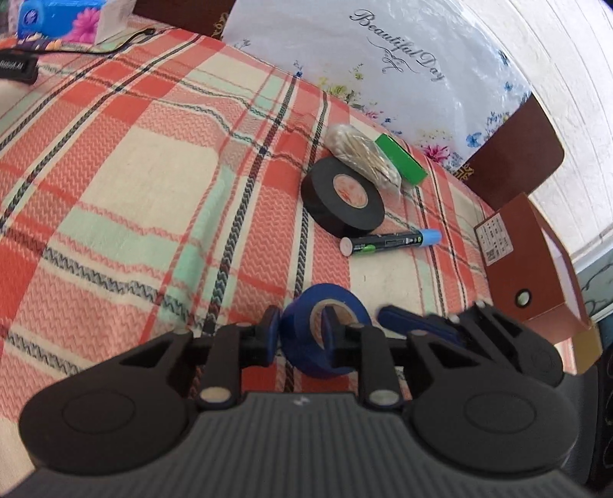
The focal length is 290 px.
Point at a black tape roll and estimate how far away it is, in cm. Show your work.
Location: (345, 204)
Endpoints: (305, 176), (377, 227)
Apparent size = √((377 - 305)² + (227 - 176)²) = 88 px
Actual size ≈ 7.3 cm
Depth = focal length × actual size / apparent size = 290 × 7.3 / 88 = 24.1 cm
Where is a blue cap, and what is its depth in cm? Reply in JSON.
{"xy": [433, 237], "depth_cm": 27.3}
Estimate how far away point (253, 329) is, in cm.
10.6
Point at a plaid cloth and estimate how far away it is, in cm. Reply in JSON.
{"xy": [154, 166], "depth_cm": 17.0}
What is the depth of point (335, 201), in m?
0.222
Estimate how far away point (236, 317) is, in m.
0.151
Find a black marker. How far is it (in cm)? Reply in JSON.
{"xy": [367, 244], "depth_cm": 22.1}
